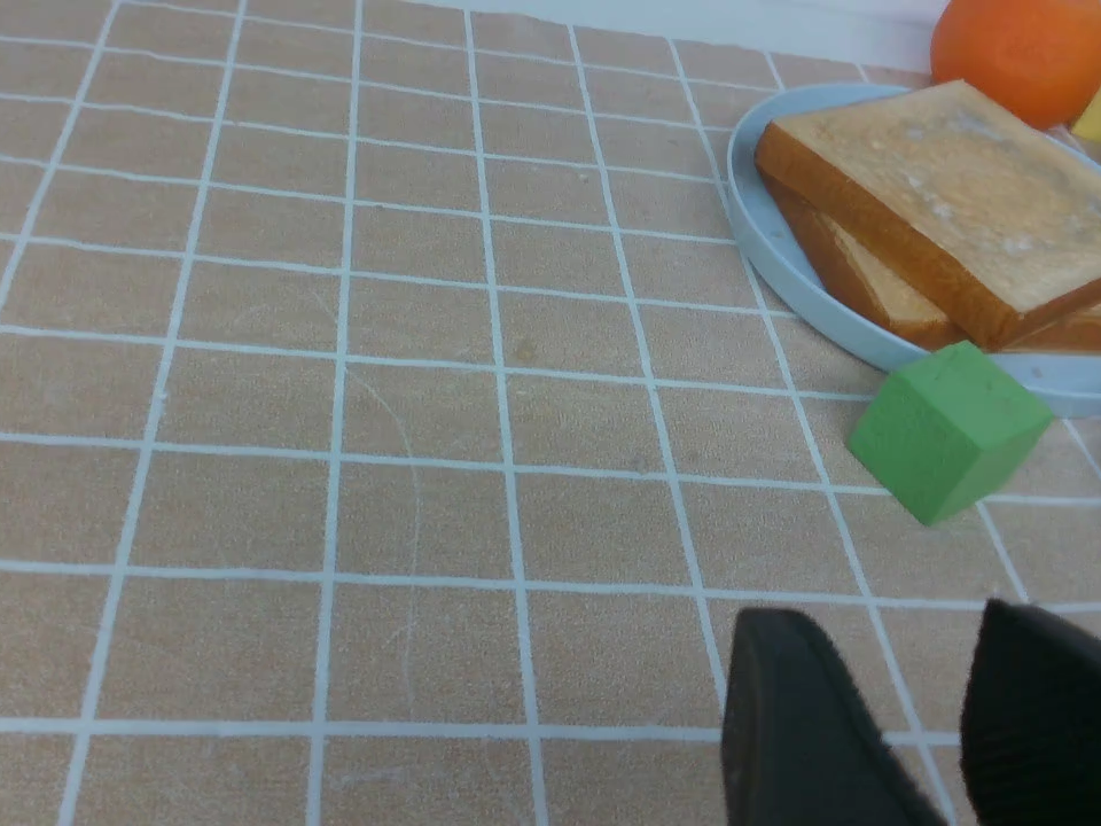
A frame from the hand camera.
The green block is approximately 47 millimetres in width.
